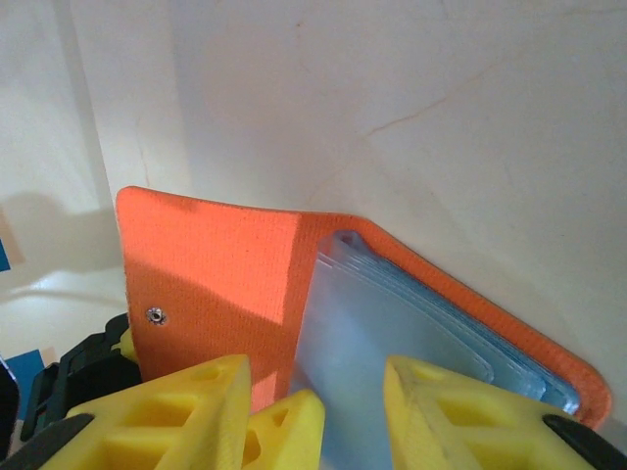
* **closer one (the plastic sleeves located at (391, 322), the spot at (198, 73)):** The plastic sleeves located at (391, 322)
* **depth reading for the spot at (617, 305):** 6.8 cm
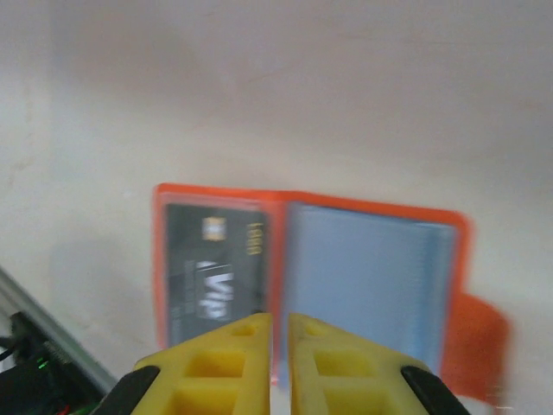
* **closer one (the spot at (403, 225), the spot at (228, 230)):** The spot at (403, 225)
* **depth reading for the spot at (264, 237):** 15.7 cm
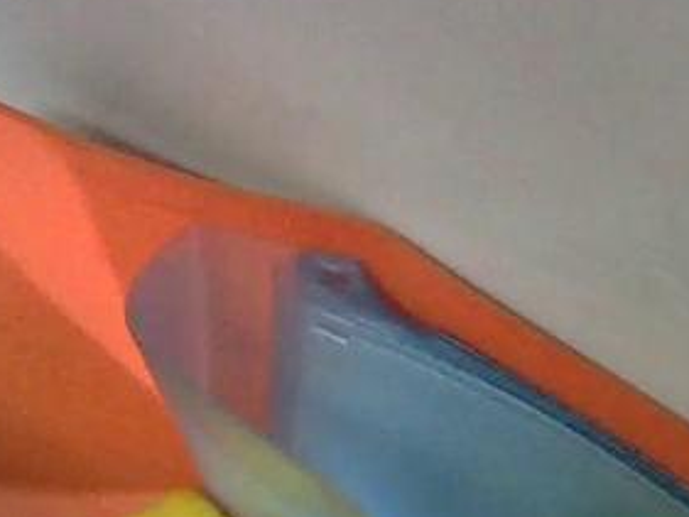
* **closer one (the spot at (82, 6), the spot at (190, 226)):** The spot at (190, 226)
* **depth reading for the spot at (381, 89):** 9.9 cm
